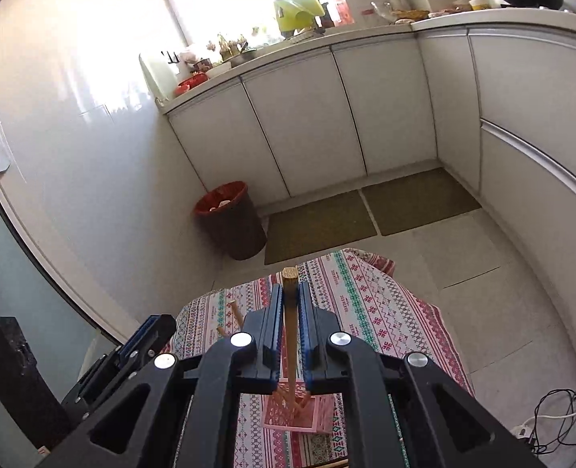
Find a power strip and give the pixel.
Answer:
(522, 431)

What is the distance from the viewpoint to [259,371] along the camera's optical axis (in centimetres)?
6.8

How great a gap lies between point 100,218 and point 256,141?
75.0 cm

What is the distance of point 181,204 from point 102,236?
0.464m

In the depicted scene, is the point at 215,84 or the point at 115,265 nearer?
the point at 115,265

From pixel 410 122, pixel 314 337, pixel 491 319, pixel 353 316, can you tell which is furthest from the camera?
pixel 410 122

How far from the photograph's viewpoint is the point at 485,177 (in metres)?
0.687

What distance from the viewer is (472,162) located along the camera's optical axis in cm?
75.0

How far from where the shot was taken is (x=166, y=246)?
33.12 inches

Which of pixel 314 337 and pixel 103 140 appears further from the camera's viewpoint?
pixel 103 140

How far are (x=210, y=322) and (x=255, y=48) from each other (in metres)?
1.446

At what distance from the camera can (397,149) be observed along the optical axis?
107.1cm

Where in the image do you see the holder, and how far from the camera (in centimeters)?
[299, 412], 28.6 centimeters

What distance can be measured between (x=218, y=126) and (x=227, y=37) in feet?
2.620

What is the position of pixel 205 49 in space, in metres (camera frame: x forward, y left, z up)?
(1.216, 0.540, 1.200)

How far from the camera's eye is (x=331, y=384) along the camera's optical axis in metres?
0.064

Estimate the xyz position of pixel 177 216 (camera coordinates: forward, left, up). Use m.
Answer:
(0.951, 0.457, 0.071)

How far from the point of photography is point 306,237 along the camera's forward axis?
1.119m

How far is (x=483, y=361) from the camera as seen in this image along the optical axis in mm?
437
